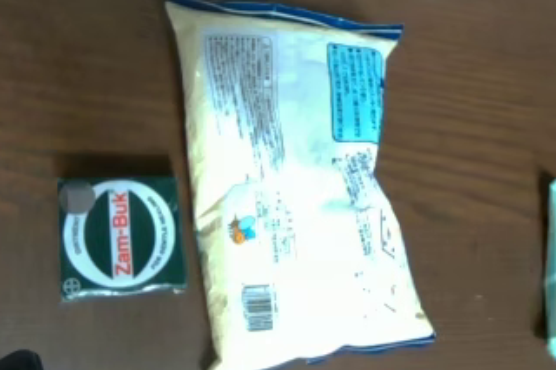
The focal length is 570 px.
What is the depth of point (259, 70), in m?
0.296
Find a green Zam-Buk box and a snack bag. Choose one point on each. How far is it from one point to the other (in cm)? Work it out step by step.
Green Zam-Buk box: at (119, 237), depth ≈ 29.3 cm
Snack bag: at (299, 219), depth ≈ 30.7 cm
Difference in the image plane ≈ 9.4 cm
Depth difference = 30.7 - 29.3 = 1.4 cm
Distance = √(difference in the image plane² + depth difference²) = √(9.4² + 1.4²) = 9.5 cm
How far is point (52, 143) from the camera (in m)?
0.313
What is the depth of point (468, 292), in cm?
38.9
